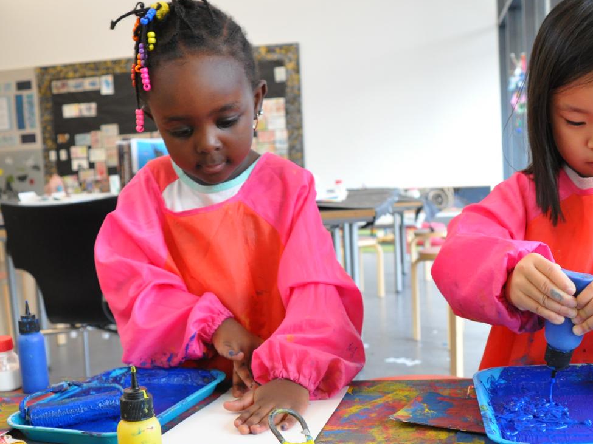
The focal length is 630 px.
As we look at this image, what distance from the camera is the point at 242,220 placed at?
1.24 meters

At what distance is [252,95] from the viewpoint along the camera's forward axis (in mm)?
1216

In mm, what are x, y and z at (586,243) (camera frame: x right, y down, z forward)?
(497, 37, 1057)

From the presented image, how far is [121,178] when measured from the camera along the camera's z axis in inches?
120

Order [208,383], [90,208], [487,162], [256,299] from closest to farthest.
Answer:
[208,383], [256,299], [90,208], [487,162]

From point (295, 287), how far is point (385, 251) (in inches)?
218

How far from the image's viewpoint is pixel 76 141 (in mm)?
7193

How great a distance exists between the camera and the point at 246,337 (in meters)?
1.12

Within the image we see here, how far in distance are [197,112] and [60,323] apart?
6.10 ft

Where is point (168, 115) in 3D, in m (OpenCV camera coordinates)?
(-0.22, -0.19, 1.14)

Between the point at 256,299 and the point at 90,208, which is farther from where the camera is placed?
the point at 90,208

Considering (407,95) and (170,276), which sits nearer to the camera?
(170,276)

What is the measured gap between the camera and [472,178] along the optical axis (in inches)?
256

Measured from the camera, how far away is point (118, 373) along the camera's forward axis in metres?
1.05

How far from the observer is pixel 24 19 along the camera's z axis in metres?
7.36

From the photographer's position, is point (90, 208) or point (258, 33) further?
point (258, 33)

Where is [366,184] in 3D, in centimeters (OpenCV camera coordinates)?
(75, -40, 673)

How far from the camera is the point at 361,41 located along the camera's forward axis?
661cm

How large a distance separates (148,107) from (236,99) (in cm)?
17

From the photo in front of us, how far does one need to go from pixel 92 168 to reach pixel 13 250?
475 centimetres

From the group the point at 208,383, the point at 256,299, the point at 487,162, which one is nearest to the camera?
the point at 208,383

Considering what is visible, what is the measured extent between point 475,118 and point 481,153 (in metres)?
0.37

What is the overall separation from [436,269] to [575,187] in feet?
0.98
